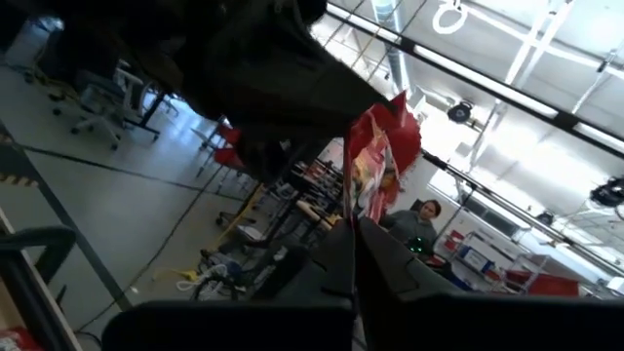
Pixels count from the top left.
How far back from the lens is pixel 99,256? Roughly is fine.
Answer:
Maybe 1.9 m.
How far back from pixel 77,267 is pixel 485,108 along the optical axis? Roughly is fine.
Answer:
The gap is 2.3 m.
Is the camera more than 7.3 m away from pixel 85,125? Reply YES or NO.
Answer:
NO
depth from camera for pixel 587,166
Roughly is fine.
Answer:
Maybe 3.6 m.
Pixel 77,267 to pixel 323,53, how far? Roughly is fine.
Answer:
That's roughly 2.1 m.
